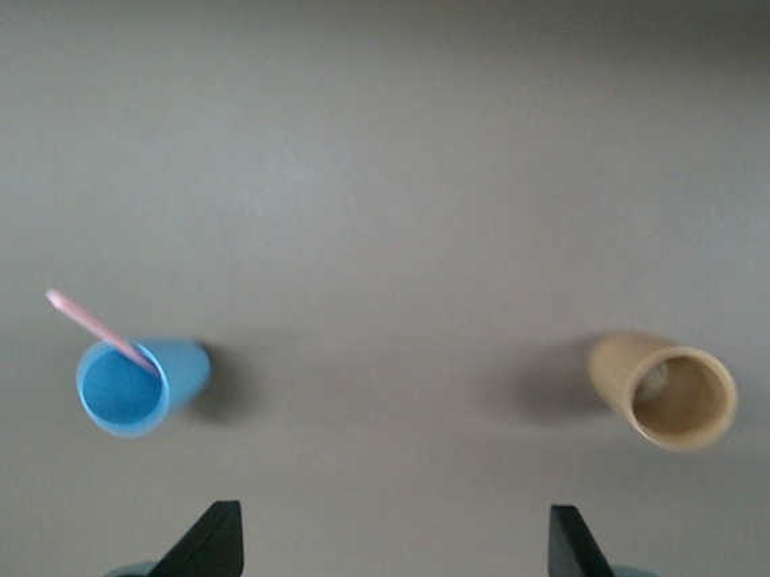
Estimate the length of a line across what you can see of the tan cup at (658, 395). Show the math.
True span ≈ 7.8 cm
Opposite edges: (646, 437), (675, 342)
Span in pixels = sqrt((675 - 646)^2 + (437 - 342)^2) = 99 px
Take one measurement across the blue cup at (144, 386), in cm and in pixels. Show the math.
True span ≈ 8.0 cm
Opposite edges: (140, 339), (148, 432)
Span in pixels = sqrt((148 - 140)^2 + (432 - 339)^2) = 93 px
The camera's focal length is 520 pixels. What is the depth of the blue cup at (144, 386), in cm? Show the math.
Distance from the camera = focal length * true span / span in pixels = 520 * 8.0 / 93 = 44.7 cm
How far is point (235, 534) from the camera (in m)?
0.15
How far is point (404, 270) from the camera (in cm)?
52.2
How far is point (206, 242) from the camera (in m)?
0.53
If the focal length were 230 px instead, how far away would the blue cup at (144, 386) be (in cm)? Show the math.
Distance from the camera = focal length * true span / span in pixels = 230 * 8.0 / 93 = 19.8 cm
